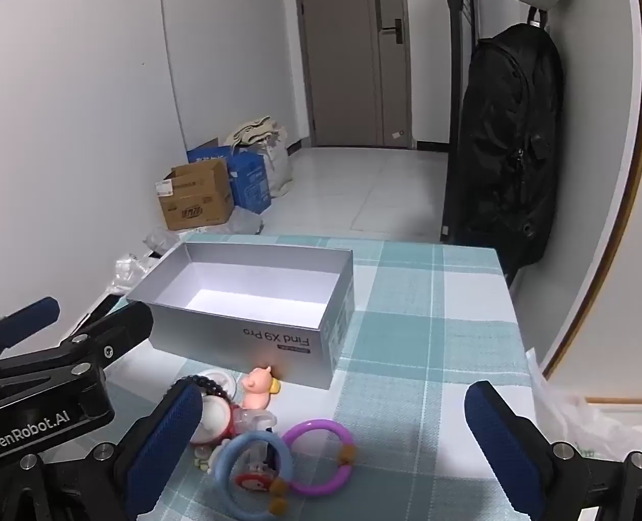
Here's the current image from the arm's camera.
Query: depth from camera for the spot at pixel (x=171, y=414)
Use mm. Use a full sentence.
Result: The estimated depth of the spot at pixel (x=171, y=414) from the camera is 75 millimetres.
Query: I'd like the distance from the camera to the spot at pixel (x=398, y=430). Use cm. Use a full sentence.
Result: From where the picture was taken, the spot at pixel (x=398, y=430) is about 18.3 centimetres away.
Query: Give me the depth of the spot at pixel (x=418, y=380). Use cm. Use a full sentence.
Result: The distance from the camera to the spot at pixel (x=418, y=380) is 21.6 centimetres.
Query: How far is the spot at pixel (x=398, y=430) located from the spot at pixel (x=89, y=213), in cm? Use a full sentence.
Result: Taking depth into account, the spot at pixel (x=398, y=430) and the spot at pixel (x=89, y=213) are 114.1 centimetres apart.
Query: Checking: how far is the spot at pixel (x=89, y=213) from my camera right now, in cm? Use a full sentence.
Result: The spot at pixel (x=89, y=213) has a depth from the camera of 87.6 centimetres.
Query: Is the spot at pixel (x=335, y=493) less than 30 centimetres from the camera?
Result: yes
